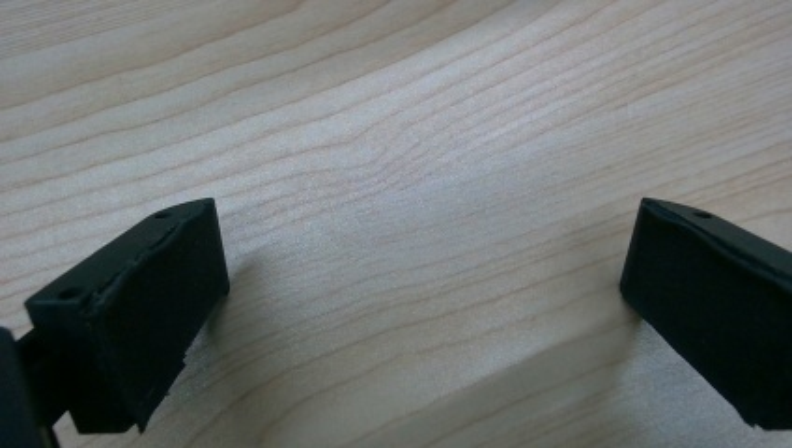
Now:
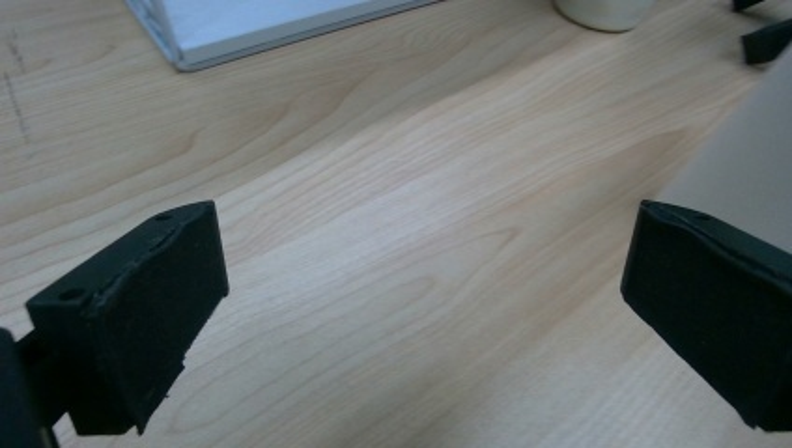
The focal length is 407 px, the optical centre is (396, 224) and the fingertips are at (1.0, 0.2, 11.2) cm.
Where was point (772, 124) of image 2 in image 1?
out of view
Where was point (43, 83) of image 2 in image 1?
out of view
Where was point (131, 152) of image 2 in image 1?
[220, 3]
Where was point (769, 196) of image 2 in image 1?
out of view
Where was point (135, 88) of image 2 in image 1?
out of view
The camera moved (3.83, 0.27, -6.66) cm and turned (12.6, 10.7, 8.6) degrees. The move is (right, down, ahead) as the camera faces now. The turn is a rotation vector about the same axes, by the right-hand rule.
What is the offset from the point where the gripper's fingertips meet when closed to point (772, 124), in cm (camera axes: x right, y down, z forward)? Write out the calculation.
Same point in image 1: out of view, so can't triangulate
Depth ≈ 13.8 cm
Right of the camera ≈ 12.9 cm
Down from the camera ≈ -3.4 cm
From the fingertips = (right, down, depth) - fingertips = (12.9, -3.4, 13.8) - (1.0, 0.2, 11.2) = (11.9, -3.6, 2.6) cm
Between the fingers? no
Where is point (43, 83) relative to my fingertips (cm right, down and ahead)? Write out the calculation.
Same point in image 1: out of view, so can't triangulate
Depth ≈ 21.4 cm
Right of the camera ≈ -18.7 cm
Down from the camera ≈ -7.5 cm
From the fingertips = (right, down, depth) - fingertips = (-18.7, -7.5, 21.4) - (1.0, 0.2, 11.2) = (-19.7, -7.7, 10.2) cm
Between the fingers? no
